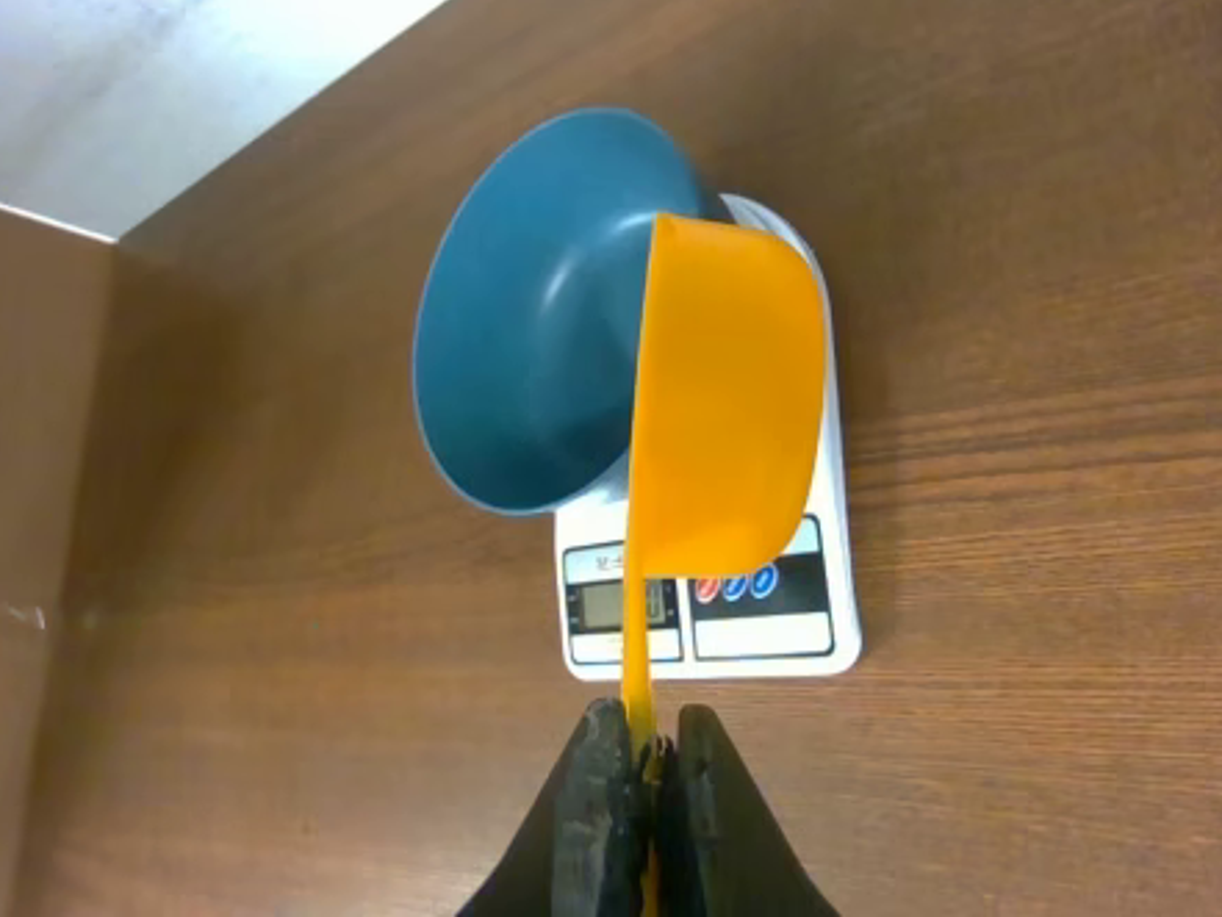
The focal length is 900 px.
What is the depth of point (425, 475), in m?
0.56
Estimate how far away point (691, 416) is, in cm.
13.4
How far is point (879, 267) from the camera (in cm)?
38.9
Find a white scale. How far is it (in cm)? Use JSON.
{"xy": [763, 624], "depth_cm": 36.9}
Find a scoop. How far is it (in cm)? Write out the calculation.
Location: (732, 361)
Edges: (631, 482), (805, 498)
Apparent size = sqrt((805 - 631)^2 + (498 - 482)^2) = 175 px
Real size ≈ 2.7 cm
Distance = focal length * real size / apparent size = 900 * 2.7 / 175 = 13.9 cm
